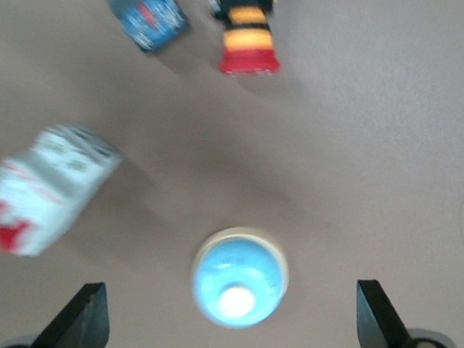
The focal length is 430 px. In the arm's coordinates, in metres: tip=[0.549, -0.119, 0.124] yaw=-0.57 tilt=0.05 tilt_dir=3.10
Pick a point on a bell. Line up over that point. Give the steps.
Bell: at (241, 278)
Where the gripper would land: (250, 192)
Offset right in the picture: about -0.004 m
Offset up in the picture: about -0.045 m
Picture right, in the arm's axes = (cos(yaw), sin(yaw)) = (cos(-0.57), sin(-0.57)) = (0.842, -0.540)
Picture up, in the arm's axes = (-sin(yaw), cos(yaw)) = (0.540, 0.842)
Move = offset right * picture right + offset up * picture up = -0.004 * (0.842, -0.540) + (-0.045) * (0.540, 0.842) = (-0.028, -0.036) m
Goal = tip + move = (0.549, -0.119) + (-0.028, -0.036) = (0.521, -0.155) m
Length of the move = sqrt((-0.028)^2 + (-0.036)^2) = 0.046 m
Lined up to begin with (within 0.02 m)? 0.046 >= 0.02, so no
